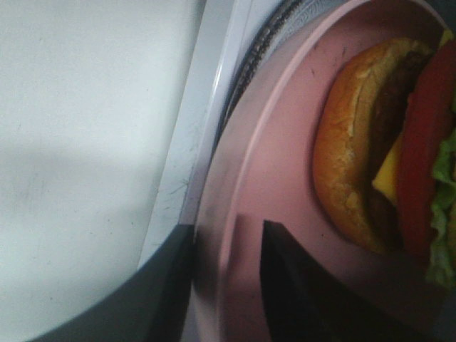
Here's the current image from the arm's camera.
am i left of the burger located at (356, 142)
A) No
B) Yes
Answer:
B
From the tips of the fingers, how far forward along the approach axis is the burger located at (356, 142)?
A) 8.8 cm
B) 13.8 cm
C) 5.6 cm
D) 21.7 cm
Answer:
C
